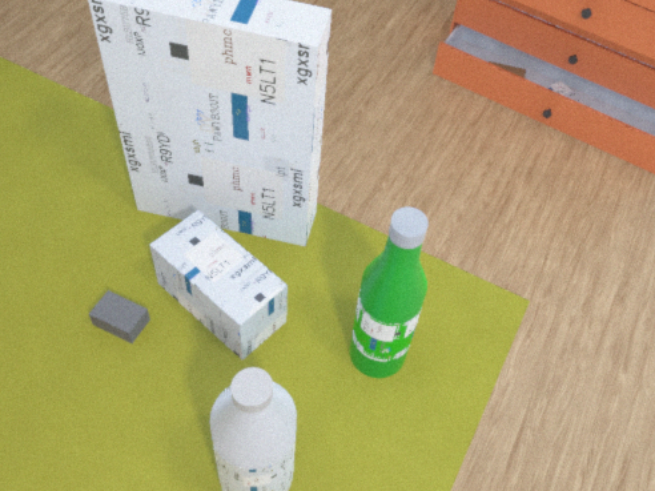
Q1. Next: depth of the surface at <250, 177> minus depth of the bottle @ <390, 298>. Answer in cm.
A1. approx. 12.9 centimetres

Q2. In the actual world, the bottle @ <390, 298> is how far from the box @ <220, 284> in cm?
A2. approx. 18.1 centimetres

Q3. From the surface at <192, 12>, how far is the surface at <328, 125> in cm?
A3. approx. 159.7 centimetres

Q4. Distance of the box @ <220, 284> from the lens in cm?
A4. approx. 74.1 centimetres

